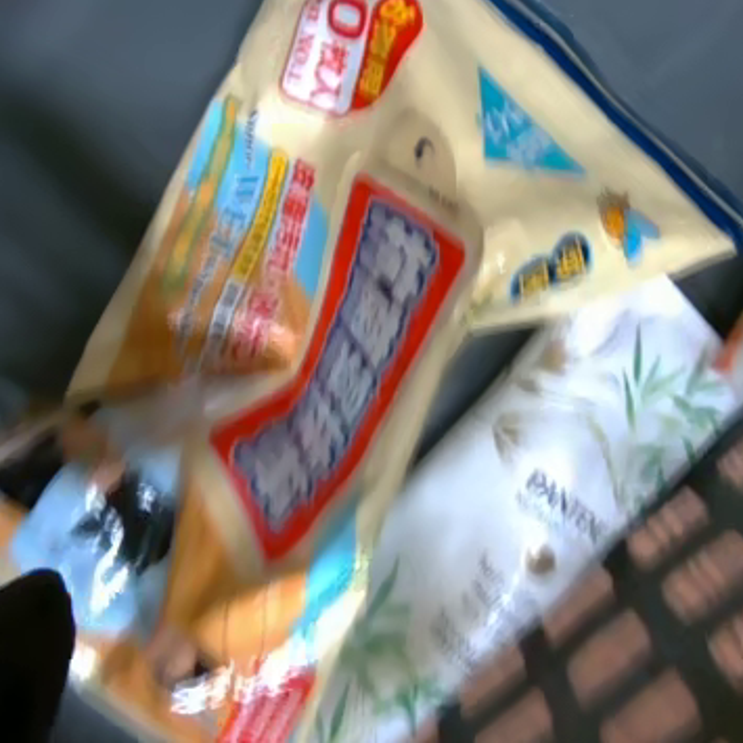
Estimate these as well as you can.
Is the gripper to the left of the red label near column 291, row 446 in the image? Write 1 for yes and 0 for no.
0

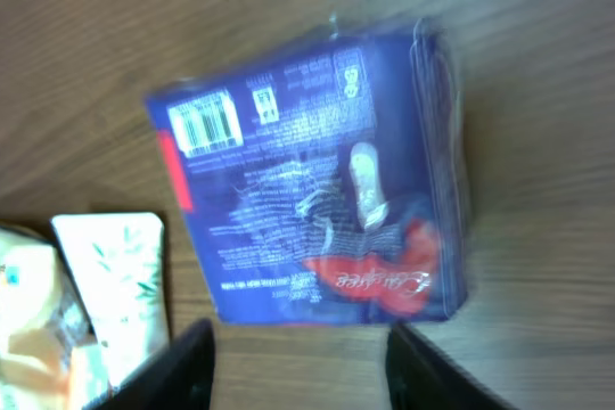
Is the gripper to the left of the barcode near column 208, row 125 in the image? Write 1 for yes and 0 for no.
0

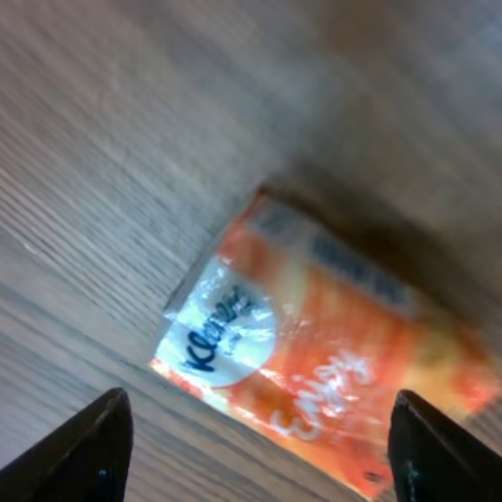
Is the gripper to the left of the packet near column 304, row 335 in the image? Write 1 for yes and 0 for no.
1

